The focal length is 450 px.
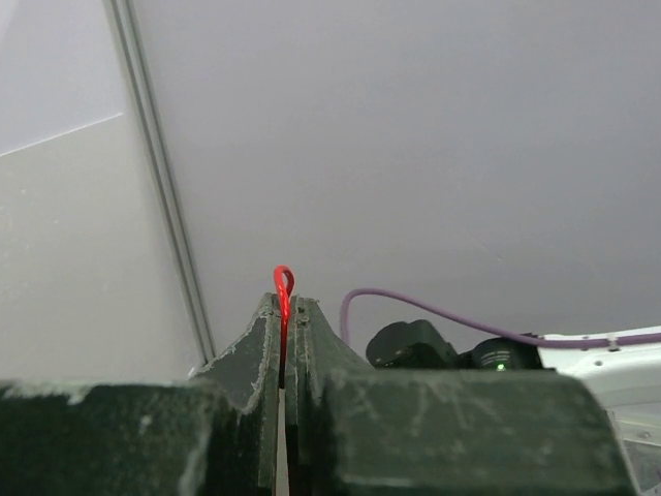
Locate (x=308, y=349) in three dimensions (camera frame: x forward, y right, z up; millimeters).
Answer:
(95, -5, -22)

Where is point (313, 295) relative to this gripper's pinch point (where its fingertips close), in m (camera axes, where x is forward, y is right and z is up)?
(0.730, -0.021, -0.074)

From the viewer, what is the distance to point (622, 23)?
1.889 feet

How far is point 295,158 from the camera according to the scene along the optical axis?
29.80 inches

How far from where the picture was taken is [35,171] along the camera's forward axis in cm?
57.1

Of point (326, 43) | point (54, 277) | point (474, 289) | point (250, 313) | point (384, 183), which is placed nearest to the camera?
point (54, 277)

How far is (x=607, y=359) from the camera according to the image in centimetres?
39.6

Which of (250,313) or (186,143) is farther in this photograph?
(250,313)

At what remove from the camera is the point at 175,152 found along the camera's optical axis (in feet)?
2.648

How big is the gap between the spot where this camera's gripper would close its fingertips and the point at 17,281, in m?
0.566

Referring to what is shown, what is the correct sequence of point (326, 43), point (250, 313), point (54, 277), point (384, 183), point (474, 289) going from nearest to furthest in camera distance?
point (54, 277)
point (326, 43)
point (384, 183)
point (474, 289)
point (250, 313)

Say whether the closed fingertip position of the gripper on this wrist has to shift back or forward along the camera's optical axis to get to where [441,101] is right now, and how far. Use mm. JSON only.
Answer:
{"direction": "forward", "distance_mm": 515}

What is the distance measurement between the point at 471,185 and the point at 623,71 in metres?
0.233

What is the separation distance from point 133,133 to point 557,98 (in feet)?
2.172

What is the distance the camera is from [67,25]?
1.999 feet

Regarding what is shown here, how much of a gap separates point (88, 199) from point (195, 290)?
33.0 cm

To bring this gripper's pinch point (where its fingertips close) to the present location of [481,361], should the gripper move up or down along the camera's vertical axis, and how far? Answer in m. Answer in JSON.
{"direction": "down", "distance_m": 0.093}

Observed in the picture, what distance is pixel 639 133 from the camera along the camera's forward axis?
624mm

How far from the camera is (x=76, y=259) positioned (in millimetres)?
646

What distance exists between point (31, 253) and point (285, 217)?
16.01 inches

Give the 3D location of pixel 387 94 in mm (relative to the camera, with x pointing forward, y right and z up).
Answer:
(676, 85, 230)

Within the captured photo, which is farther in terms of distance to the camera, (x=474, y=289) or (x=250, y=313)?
(x=250, y=313)

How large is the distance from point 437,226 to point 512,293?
0.572 feet

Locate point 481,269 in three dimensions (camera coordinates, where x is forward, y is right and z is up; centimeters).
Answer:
(76.7, 25.2, -3.6)

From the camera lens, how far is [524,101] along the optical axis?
2.098 feet

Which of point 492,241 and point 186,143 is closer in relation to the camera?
point 492,241

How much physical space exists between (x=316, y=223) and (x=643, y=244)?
0.503 meters
